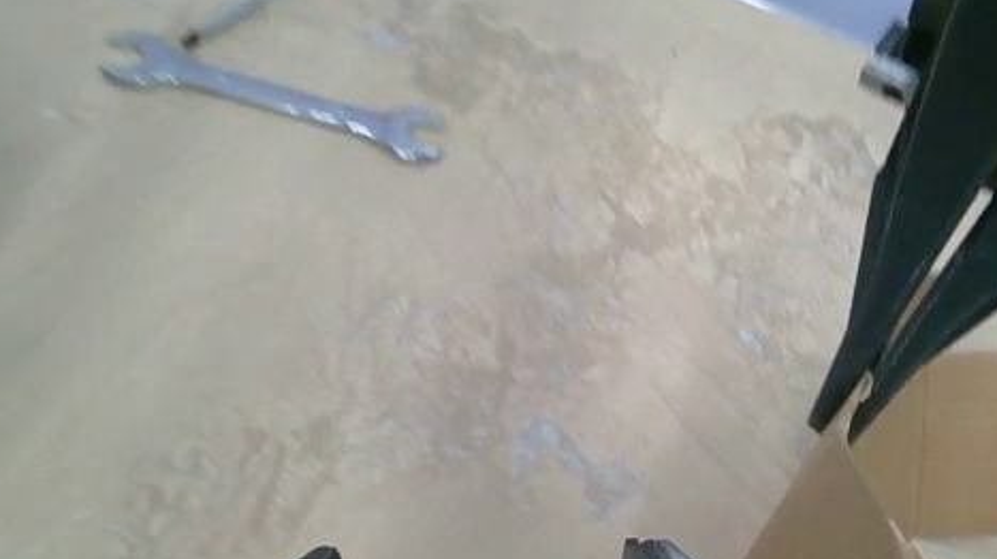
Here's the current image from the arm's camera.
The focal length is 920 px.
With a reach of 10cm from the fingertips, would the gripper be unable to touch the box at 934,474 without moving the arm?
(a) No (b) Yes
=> b
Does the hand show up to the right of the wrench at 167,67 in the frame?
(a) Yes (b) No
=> a
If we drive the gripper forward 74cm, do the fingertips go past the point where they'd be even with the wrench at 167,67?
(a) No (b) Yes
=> b
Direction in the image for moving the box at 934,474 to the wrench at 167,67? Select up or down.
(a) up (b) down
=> a
